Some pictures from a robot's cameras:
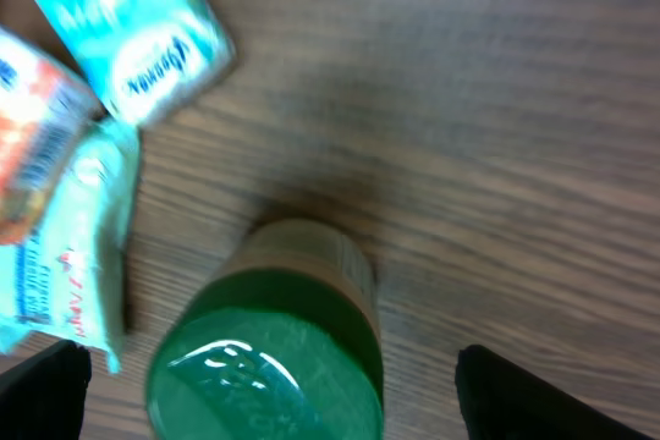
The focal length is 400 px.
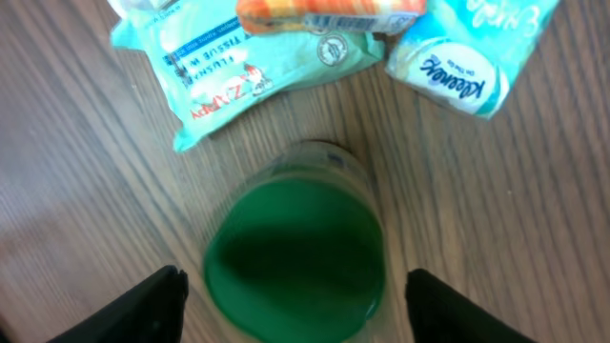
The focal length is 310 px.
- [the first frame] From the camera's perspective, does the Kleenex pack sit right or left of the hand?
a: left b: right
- a: left
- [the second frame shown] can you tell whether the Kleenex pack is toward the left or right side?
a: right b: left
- a: right
